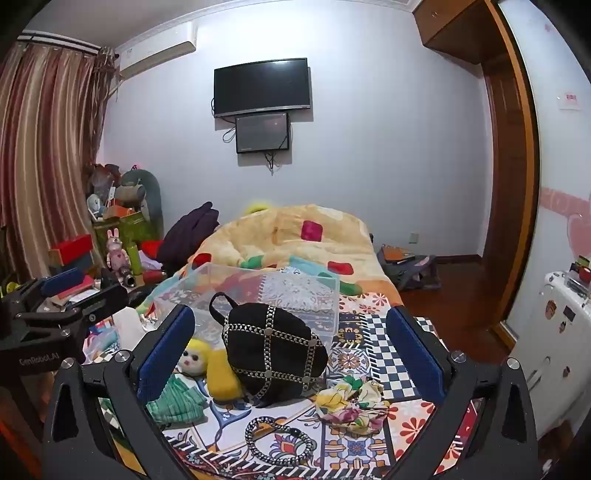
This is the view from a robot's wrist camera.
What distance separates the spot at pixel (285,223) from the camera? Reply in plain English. The spot at pixel (285,223) is at a depth of 92.7 centimetres.
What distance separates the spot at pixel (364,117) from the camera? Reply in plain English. The spot at pixel (364,117) is at a depth of 144.9 centimetres.
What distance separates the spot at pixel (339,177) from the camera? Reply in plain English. The spot at pixel (339,177) is at a depth of 162.8 centimetres.
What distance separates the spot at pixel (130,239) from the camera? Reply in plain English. The spot at pixel (130,239) is at a depth of 144.0 centimetres.
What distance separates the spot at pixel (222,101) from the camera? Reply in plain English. The spot at pixel (222,101) is at a depth of 141.2 centimetres.
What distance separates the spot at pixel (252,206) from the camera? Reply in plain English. The spot at pixel (252,206) is at a depth of 174.1 centimetres.
